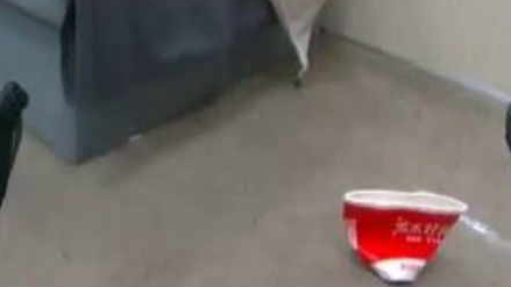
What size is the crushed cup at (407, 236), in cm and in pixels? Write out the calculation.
True size ≈ 12.7 cm
Edges: (347, 236), (446, 236)
Apparent size = 446 − 347 = 99 px
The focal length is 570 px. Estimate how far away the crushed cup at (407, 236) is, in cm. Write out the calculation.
Distance from the camera = focal length × true size ÷ apparent size = 570 × 12.7 ÷ 99 = 73.1 cm
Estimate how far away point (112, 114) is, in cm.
88.5
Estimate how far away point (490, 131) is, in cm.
108.5
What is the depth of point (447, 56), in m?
1.23
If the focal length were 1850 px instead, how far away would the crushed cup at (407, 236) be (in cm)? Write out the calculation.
Distance from the camera = focal length × true size ÷ apparent size = 1850 × 12.7 ÷ 99 = 237.3 cm
